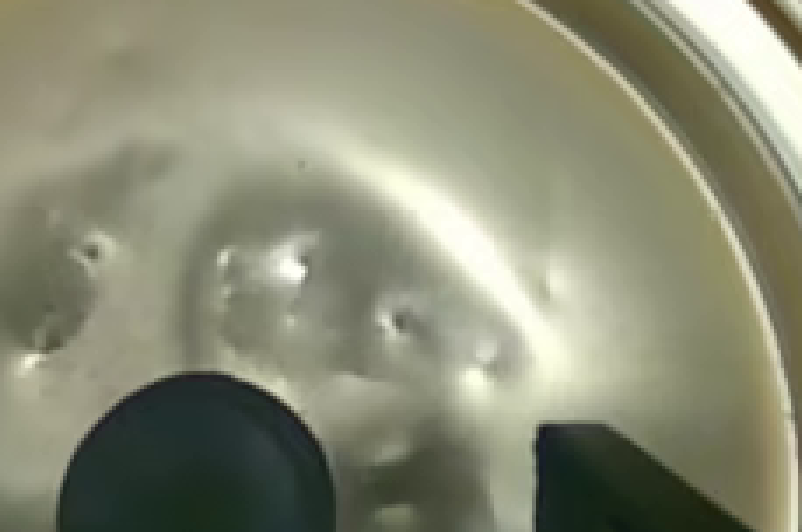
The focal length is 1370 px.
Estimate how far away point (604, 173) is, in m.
0.153
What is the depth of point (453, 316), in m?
0.147
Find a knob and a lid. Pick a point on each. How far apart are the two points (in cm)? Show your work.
Knob: pixel (201, 512), depth ≈ 13.6 cm
Lid: pixel (376, 138), depth ≈ 15.1 cm
Difference in the image plane ≈ 4.2 cm
Depth difference = 15.1 - 13.6 = 1.5 cm
Total distance = sqrt(difference in the image plane^2 + depth difference^2) = sqrt(4.2^2 + 1.5^2) = 4.5 cm
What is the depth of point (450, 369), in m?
0.146
